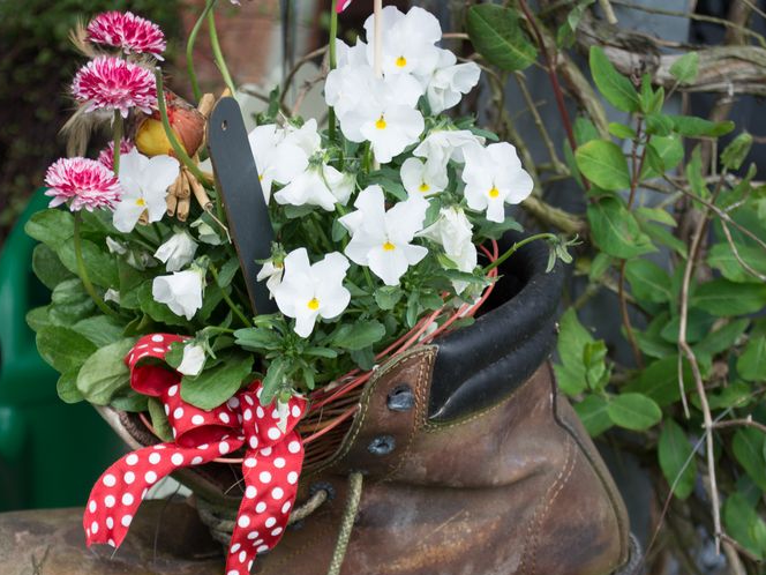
The worn work boot at (413, 561) lies at roughly 0.772 m from the camera.
Point (659, 355) sits 0.894 m from the camera.
Looking at the plastic green container and the red polka dot ribbon, the one further back is the plastic green container.
Ranking point (4, 456) and point (463, 442) by depth, the farther comes out as point (4, 456).
The estimated depth of point (390, 432) from the camera is 0.727 m.
The real-world distance between point (659, 355) and the red polka dot ribbon at (204, 447) is approximately 0.273 m.
